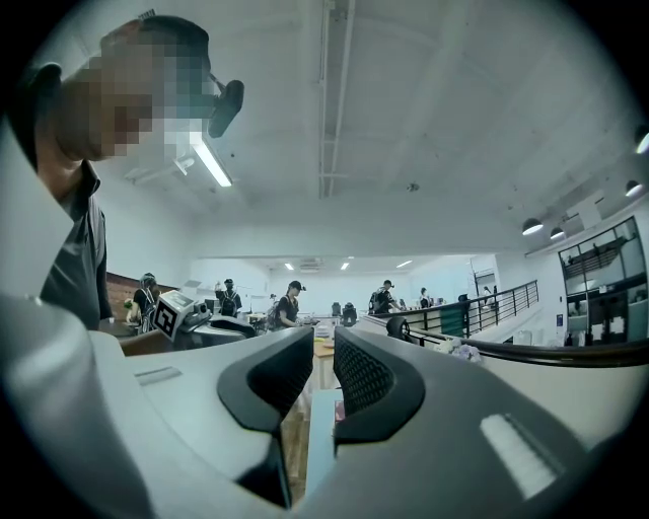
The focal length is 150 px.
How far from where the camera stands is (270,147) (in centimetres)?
198.3

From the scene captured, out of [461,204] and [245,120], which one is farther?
[461,204]

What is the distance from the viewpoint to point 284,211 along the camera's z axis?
9.878ft

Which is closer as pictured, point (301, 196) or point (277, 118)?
point (277, 118)

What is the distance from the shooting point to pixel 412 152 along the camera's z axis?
6.931 feet

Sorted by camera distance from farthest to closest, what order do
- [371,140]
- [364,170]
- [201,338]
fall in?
[364,170] → [371,140] → [201,338]

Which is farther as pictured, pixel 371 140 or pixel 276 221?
pixel 276 221

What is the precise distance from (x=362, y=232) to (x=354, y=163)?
1288mm

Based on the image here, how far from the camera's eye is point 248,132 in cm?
168.6

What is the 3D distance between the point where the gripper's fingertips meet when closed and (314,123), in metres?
2.239

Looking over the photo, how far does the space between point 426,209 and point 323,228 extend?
2336 mm

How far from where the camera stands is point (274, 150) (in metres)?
2.045

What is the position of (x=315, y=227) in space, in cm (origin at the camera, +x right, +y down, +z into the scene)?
(-17.9, -46.6, 292.1)

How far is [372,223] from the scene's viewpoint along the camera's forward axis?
2.938 metres

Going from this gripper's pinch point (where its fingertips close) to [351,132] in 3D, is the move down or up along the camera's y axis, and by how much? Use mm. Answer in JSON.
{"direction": "up", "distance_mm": 1798}

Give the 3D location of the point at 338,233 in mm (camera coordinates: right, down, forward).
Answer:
(252, -344, 2896)

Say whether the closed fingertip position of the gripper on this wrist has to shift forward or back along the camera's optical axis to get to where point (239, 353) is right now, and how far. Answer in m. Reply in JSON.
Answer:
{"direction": "back", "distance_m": 0.051}

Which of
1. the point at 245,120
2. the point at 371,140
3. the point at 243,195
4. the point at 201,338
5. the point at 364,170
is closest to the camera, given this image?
the point at 201,338

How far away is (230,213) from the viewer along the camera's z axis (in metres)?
3.020

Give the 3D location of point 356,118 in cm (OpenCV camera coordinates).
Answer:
(42.9, -182.7, 166.1)

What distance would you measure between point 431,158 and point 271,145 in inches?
107.76

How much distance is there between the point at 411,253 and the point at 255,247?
3.114m

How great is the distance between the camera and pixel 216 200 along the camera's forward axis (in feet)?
9.555

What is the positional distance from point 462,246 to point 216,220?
5644 millimetres

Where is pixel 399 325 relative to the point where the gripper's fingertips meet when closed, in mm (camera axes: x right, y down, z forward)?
(591, 537, 954)

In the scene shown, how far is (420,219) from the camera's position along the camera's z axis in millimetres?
2924

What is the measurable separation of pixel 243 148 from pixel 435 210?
12.991 feet
